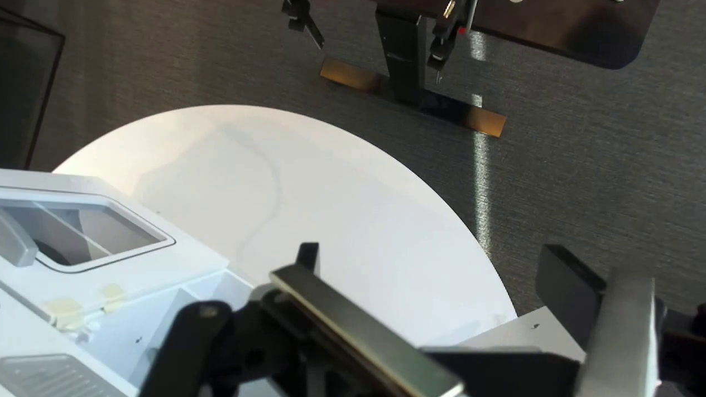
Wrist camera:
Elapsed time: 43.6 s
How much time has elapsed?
The elapsed time is 43.6 s.
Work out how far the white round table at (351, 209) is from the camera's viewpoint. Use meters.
0.64 meters
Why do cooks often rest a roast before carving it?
Resting lets the meat hold on to more of its juices when it is cut.
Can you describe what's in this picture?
A camera on a gripper looks down at a round white tabletop with a white container with a windowed lid beside it, above a dark grey floor with part of a dark table or stand at the top.
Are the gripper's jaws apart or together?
The gripper is open, with its jaws apart.
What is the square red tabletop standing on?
The tabletop is round and white; it's above a dark grey floor.
